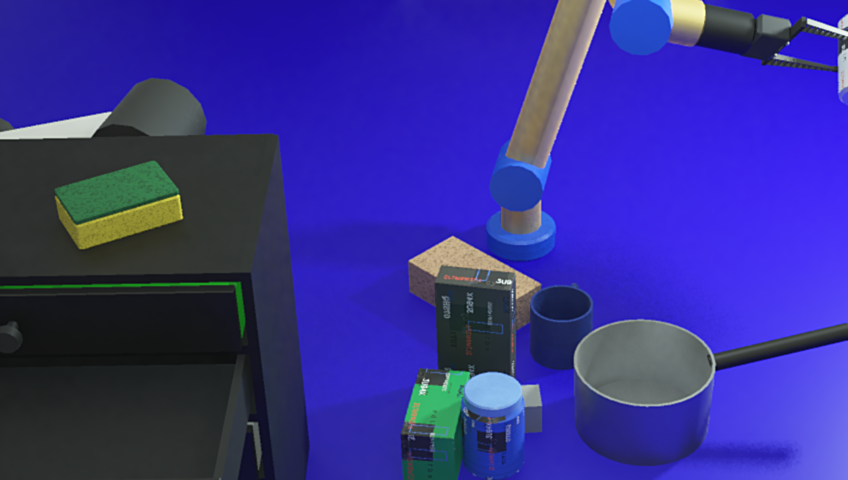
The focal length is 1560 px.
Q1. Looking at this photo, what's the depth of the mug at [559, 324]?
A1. Approximately 2.00 m.

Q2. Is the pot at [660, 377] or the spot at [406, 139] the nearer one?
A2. The pot at [660, 377].

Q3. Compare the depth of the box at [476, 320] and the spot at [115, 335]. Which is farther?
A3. The box at [476, 320].

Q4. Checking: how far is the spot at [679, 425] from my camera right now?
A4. Approximately 1.85 m.

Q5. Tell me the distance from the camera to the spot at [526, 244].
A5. Approximately 2.23 m.

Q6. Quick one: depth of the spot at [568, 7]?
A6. Approximately 2.04 m.

